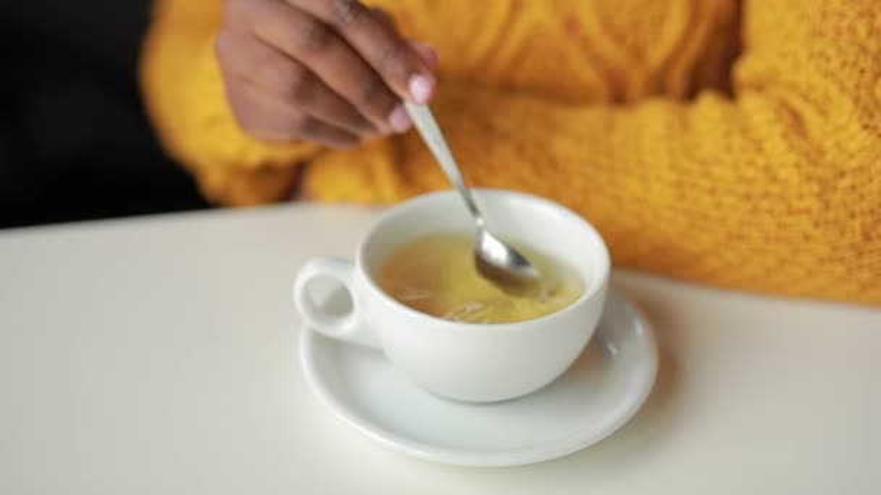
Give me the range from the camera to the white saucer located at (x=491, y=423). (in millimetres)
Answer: 544
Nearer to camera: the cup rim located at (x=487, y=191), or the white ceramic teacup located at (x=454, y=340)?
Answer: white ceramic teacup
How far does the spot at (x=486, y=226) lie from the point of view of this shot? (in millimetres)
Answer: 600
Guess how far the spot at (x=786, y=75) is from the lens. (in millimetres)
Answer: 643
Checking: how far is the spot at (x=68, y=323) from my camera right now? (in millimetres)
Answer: 600
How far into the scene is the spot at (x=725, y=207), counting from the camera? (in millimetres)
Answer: 627
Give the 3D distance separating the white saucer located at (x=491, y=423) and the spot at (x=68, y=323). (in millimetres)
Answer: 201
